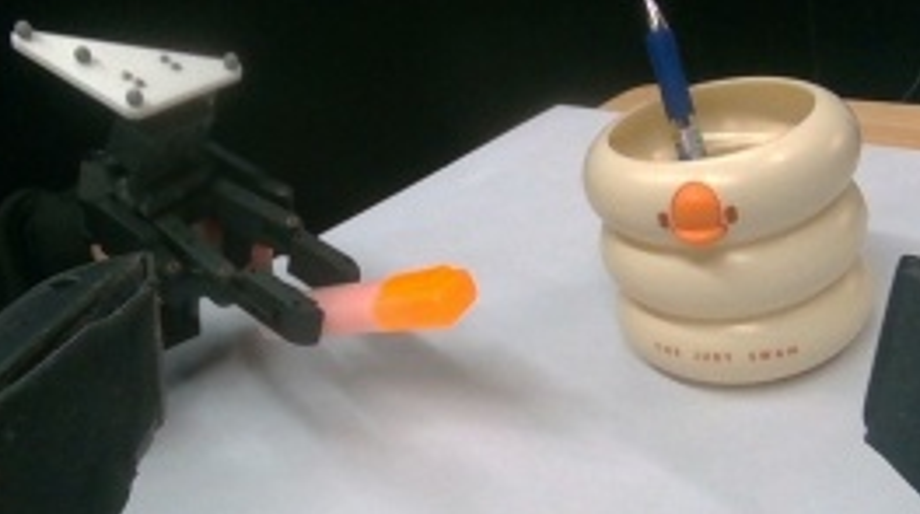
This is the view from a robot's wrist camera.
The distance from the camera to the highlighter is 30 centimeters.
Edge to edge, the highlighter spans 2 centimeters.
